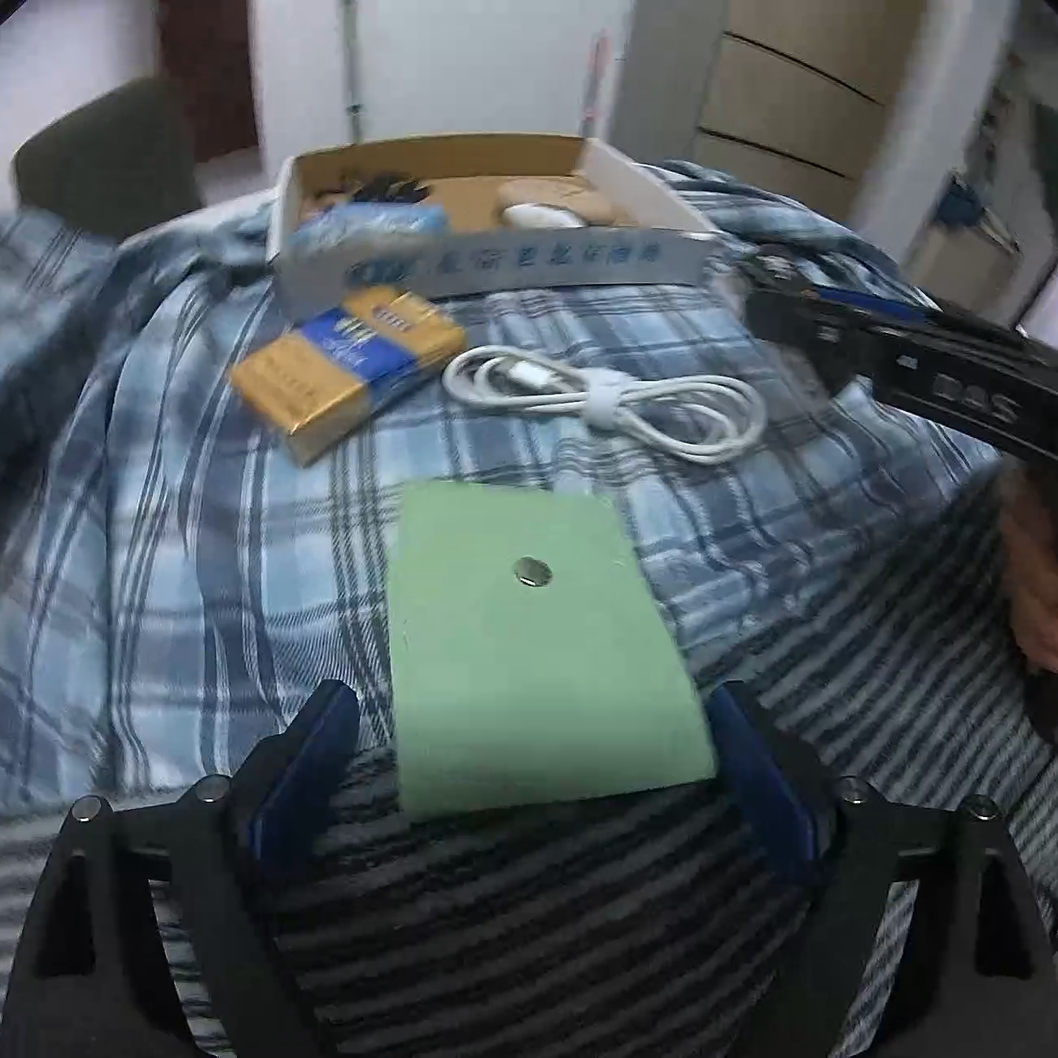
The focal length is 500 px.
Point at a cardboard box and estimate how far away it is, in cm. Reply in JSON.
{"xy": [657, 240], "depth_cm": 23.0}
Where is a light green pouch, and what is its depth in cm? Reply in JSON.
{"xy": [531, 692], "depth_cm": 10.6}
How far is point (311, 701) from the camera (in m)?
0.10
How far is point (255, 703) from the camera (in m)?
0.12
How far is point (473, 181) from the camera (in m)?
0.31
